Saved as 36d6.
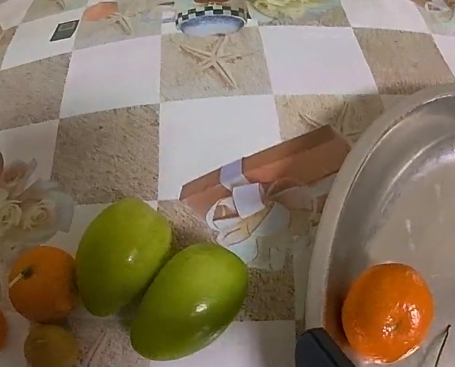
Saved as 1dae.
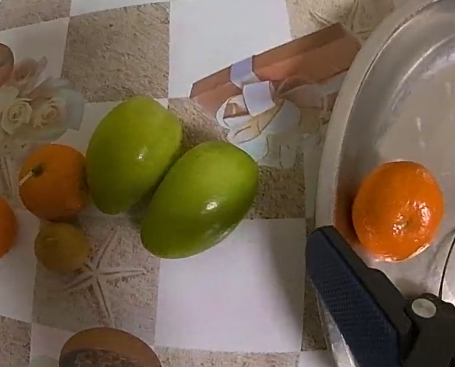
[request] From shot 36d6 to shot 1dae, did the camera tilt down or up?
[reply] down
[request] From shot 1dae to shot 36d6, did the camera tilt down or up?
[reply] up
